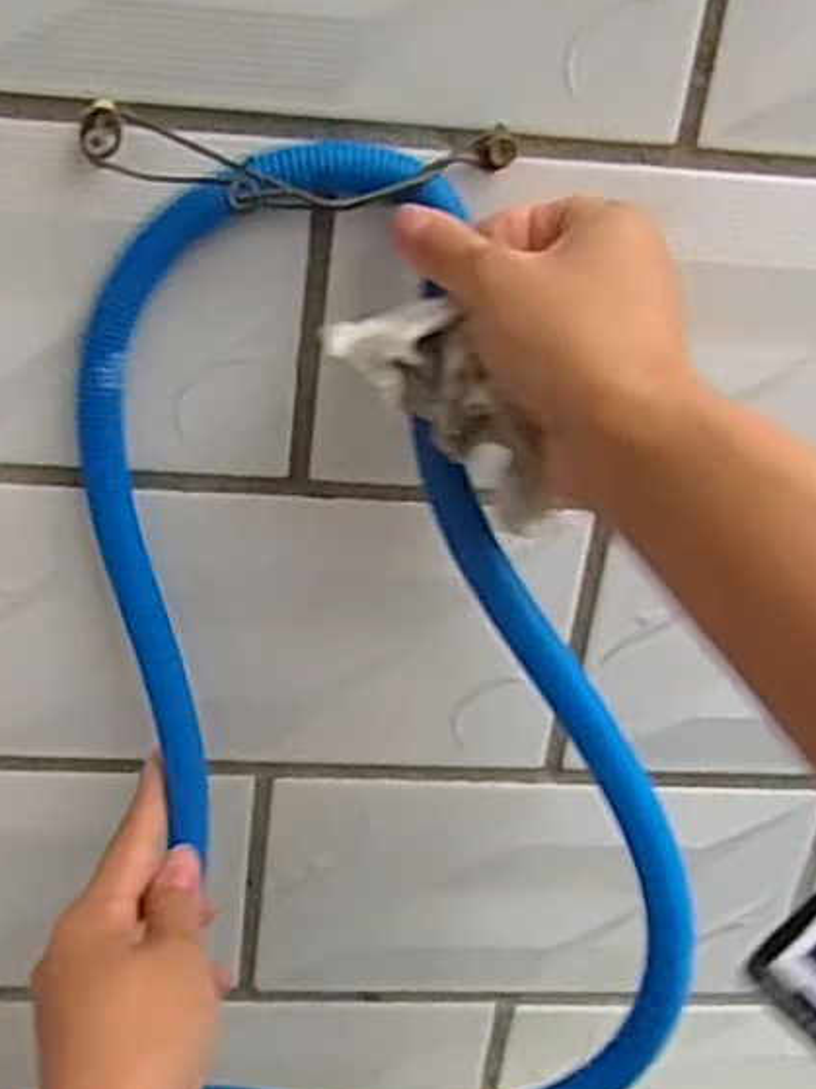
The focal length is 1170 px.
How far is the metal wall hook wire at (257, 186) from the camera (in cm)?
39.2
